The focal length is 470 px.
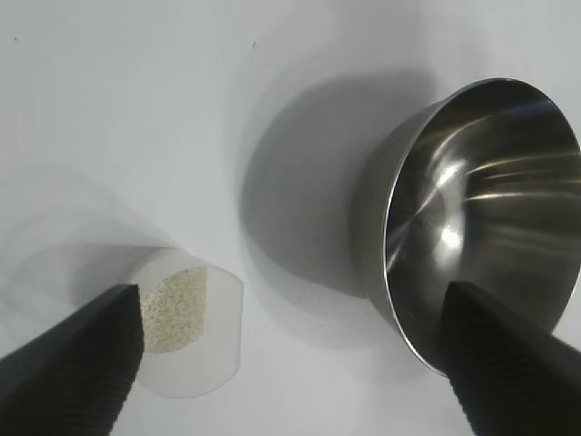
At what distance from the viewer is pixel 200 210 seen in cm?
32.6

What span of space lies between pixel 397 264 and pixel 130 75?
0.798 ft

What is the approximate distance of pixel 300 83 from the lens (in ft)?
1.146

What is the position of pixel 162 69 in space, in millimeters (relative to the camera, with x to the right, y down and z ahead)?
(-88, -89, 308)

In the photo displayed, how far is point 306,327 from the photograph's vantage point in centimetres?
37.4

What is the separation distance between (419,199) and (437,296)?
0.265ft

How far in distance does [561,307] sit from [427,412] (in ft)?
0.581

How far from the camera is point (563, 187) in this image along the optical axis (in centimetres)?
35.1

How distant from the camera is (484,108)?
335 mm

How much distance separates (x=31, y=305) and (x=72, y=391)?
0.235m

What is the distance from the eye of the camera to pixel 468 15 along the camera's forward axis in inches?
16.09

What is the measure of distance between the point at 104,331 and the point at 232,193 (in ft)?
0.778

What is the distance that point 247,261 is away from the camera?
1.136ft

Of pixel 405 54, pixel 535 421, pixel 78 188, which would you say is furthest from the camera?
pixel 405 54

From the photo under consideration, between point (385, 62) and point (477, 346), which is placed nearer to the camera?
point (477, 346)

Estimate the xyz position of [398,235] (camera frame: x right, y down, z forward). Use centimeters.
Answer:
(8.4, 2.4, 37.8)

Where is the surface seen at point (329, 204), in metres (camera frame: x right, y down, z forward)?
(0.027, -0.001, 0.373)

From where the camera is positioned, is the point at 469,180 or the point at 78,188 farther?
the point at 469,180

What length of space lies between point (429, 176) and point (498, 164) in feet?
0.174

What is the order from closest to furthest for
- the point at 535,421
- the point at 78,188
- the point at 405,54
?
the point at 535,421
the point at 78,188
the point at 405,54

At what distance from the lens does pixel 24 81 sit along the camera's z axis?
273 mm

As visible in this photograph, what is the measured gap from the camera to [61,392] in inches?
3.30

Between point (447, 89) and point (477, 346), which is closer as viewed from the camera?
point (477, 346)
